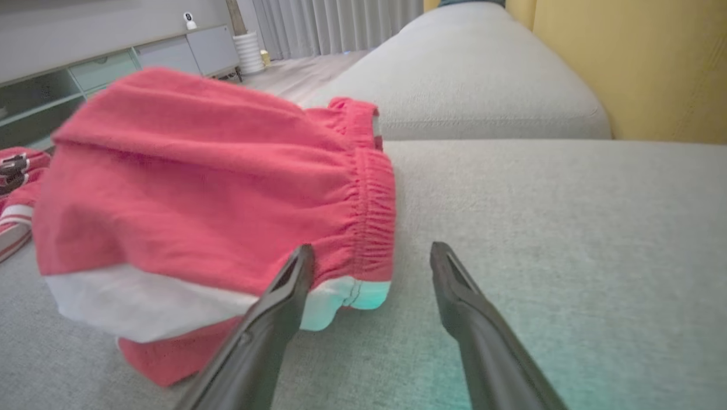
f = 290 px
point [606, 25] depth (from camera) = 50.5 centimeters.
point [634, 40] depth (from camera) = 41.2 centimeters.
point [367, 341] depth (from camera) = 12.0 centimeters.
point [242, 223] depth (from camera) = 12.3 centimeters.
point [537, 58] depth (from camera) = 60.1 centimeters.
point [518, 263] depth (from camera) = 14.0 centimeters.
